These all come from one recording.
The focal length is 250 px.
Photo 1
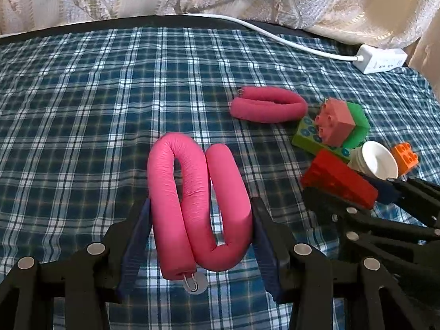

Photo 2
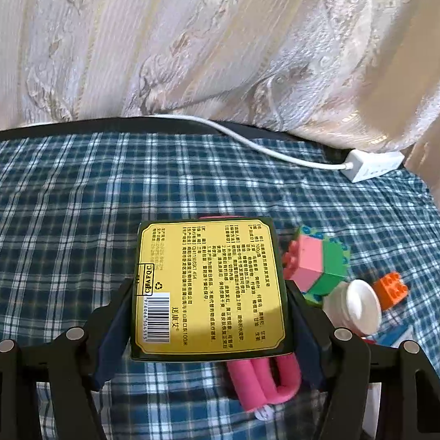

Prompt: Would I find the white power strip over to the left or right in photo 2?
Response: Right

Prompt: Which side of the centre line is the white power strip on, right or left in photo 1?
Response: Right

